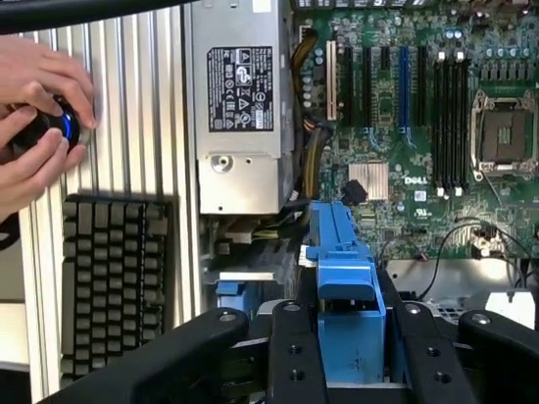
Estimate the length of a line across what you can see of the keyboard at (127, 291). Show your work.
Real size ≈ 12.1 cm
Opposite edges: (62, 290), (165, 292)
Size in pixels = √((165 - 62)² + (292 - 290)²) = 103 px
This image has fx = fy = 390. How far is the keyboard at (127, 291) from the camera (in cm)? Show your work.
Distance = focal length · real size / size in pixels = 390 · 12.1 / 103 = 45.8 cm
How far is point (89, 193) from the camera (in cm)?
47.9
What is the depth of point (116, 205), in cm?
44.7
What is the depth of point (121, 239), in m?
0.447
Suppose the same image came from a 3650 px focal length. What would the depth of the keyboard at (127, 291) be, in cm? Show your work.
Distance = focal length · real size / size in pixels = 3650 · 12.1 / 103 = 428.8 cm
